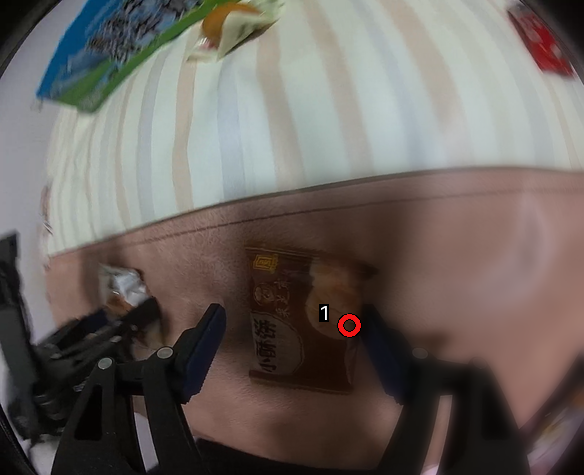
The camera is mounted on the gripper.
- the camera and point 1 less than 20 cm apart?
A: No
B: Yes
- B
